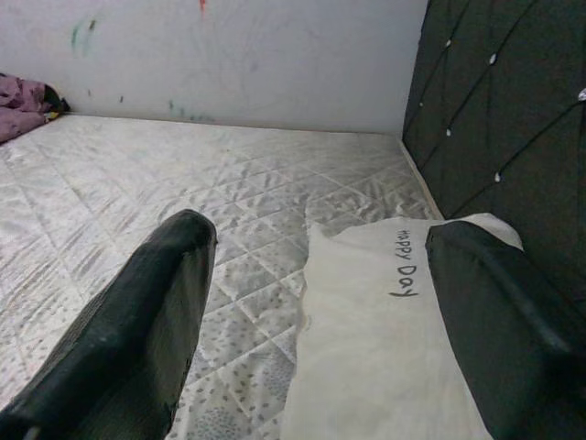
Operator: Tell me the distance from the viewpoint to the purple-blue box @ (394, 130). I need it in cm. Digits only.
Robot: can't see any purple-blue box
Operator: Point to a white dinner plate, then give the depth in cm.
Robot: not visible
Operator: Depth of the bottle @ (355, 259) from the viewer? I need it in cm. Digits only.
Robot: not visible
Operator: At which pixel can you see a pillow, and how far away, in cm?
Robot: (385, 348), 39.1 centimeters
